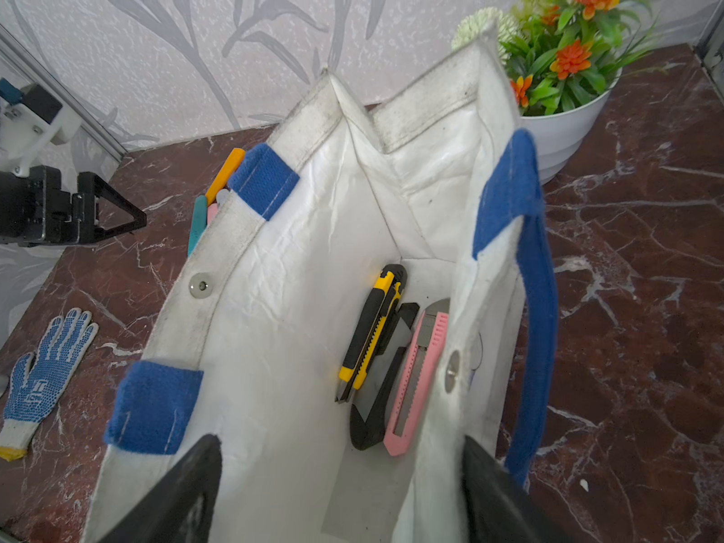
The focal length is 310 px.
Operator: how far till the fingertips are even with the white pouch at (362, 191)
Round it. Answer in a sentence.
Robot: The approach-axis offset between the TCP and the white pouch at (362, 191) is 21 centimeters.
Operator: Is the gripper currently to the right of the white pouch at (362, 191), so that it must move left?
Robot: no
